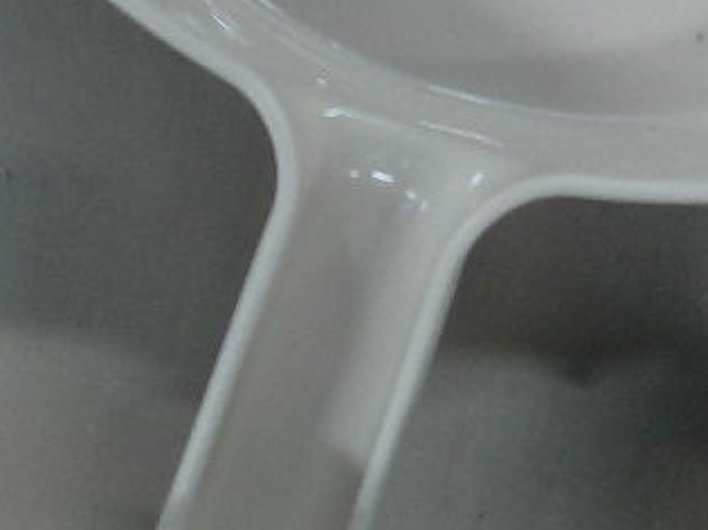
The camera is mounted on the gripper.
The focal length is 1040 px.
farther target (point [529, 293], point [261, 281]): Point [529, 293].
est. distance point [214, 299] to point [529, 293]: 3 inches.
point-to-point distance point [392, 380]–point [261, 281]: 1 inch.
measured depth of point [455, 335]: 9 inches.
